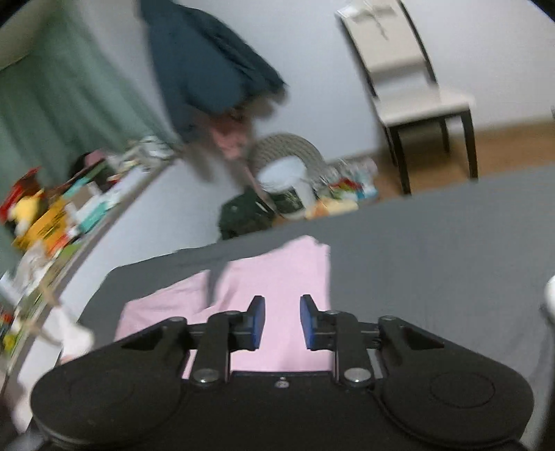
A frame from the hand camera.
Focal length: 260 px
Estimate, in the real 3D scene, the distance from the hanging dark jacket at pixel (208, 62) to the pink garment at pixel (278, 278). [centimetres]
106.2 cm
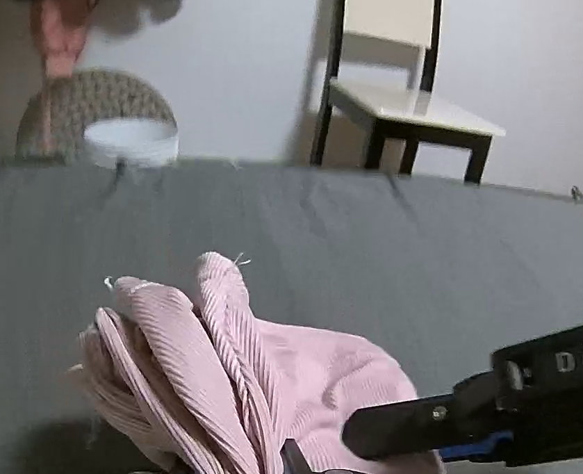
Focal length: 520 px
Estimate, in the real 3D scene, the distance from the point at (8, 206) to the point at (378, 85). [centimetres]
142.0 cm
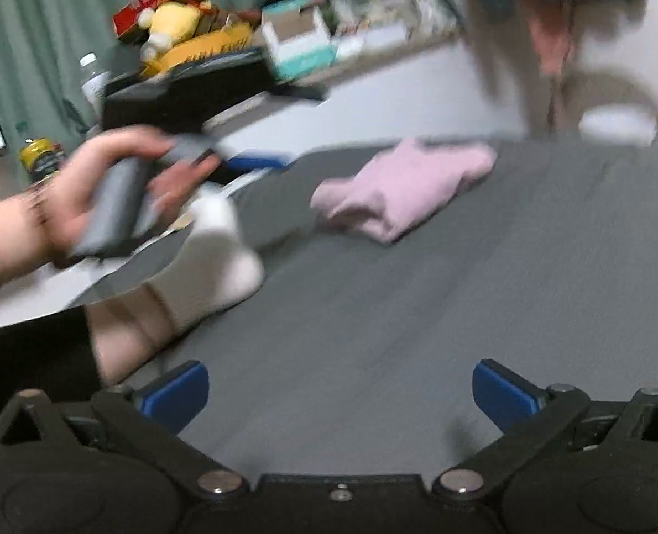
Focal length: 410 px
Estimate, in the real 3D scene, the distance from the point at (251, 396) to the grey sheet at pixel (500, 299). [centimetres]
18.6 cm
